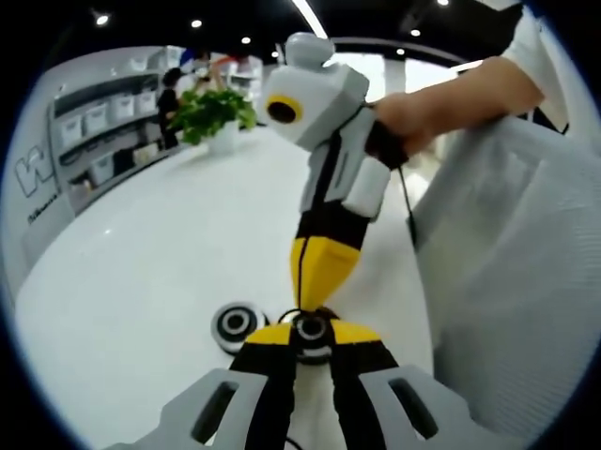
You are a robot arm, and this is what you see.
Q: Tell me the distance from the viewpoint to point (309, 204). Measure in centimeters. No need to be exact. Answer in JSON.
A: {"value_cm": 15}
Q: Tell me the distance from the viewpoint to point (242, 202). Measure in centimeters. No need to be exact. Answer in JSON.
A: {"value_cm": 32}
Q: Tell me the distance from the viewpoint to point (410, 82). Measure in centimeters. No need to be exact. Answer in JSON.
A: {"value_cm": 336}
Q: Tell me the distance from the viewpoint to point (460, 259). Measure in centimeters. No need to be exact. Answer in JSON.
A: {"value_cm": 16}
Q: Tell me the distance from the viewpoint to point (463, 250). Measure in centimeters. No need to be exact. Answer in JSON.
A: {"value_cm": 16}
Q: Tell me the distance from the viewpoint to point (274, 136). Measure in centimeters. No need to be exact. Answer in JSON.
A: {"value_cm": 99}
